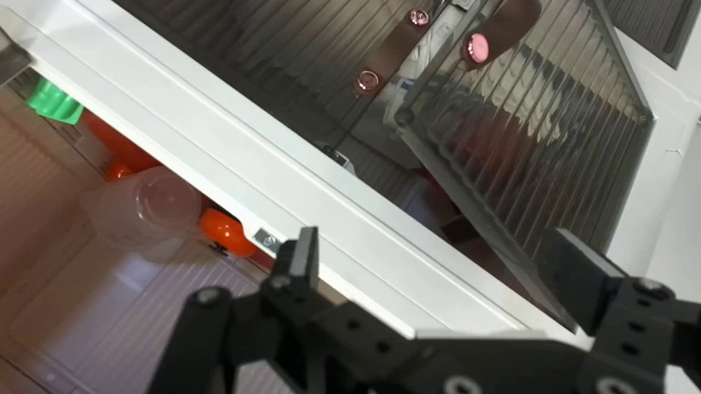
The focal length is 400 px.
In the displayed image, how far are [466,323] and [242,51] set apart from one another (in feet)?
0.773

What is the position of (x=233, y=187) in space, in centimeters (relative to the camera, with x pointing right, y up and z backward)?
(-7.1, 0.6, -24.4)

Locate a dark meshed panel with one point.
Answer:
(526, 121)

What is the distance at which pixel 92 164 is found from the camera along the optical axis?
427mm

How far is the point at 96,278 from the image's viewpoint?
49.7 centimetres

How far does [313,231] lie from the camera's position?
0.487ft

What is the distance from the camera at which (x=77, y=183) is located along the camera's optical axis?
42.7 cm

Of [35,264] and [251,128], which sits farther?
[35,264]

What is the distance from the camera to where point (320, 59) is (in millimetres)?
295

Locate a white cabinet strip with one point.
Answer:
(264, 154)

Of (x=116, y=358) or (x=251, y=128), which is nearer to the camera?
(x=251, y=128)

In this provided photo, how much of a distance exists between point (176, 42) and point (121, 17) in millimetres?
36

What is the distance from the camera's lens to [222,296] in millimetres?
106

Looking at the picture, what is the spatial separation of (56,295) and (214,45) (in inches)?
15.77

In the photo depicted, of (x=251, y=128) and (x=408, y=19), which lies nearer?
(x=251, y=128)

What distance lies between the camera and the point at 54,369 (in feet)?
1.555

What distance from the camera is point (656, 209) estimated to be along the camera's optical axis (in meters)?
0.309

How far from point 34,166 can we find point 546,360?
0.431 meters

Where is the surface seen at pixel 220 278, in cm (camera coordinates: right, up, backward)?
(-17.0, -10.6, -52.8)
